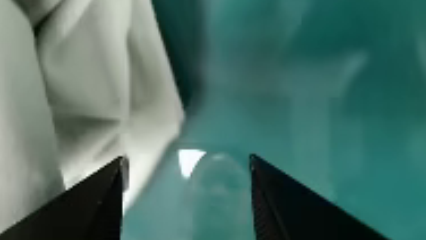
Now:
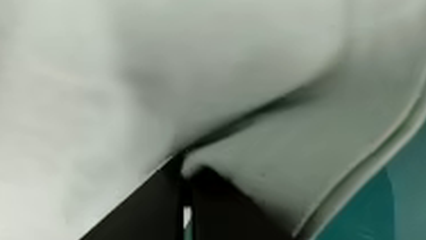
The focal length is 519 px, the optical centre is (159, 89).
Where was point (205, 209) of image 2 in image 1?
on the gripper
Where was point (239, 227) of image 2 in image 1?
on the gripper
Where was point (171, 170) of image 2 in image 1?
on the gripper
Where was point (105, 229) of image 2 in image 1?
on the gripper
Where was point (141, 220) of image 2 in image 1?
on the gripper
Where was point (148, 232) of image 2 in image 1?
on the gripper
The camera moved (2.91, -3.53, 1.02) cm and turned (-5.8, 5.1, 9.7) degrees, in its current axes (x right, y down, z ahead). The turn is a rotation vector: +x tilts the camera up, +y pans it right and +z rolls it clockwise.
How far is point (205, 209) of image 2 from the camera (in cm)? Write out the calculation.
Same point in image 1: it moves with the camera, so can't triangulate
Estimated depth ≈ 12.8 cm
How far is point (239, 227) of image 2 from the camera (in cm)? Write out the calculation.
Same point in image 1: it moves with the camera, so can't triangulate
Estimated depth ≈ 11.4 cm
